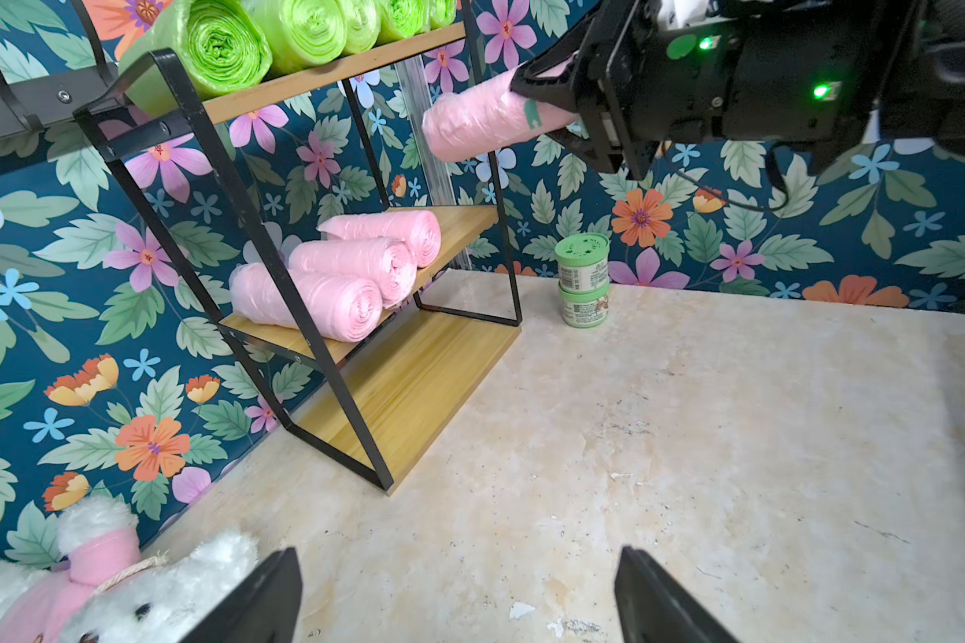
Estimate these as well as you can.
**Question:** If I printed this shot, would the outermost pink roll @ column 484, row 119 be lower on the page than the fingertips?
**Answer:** No.

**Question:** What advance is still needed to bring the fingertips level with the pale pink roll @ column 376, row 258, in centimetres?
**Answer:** 26.6 cm.

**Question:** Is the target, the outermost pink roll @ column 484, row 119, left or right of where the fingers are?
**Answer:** Right.

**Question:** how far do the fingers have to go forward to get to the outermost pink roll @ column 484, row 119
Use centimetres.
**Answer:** 24.9 cm.

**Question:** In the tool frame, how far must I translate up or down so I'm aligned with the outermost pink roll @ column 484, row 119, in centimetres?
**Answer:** Up: 10.0 cm.

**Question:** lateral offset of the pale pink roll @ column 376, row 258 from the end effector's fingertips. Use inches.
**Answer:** Left: 2.9 in.

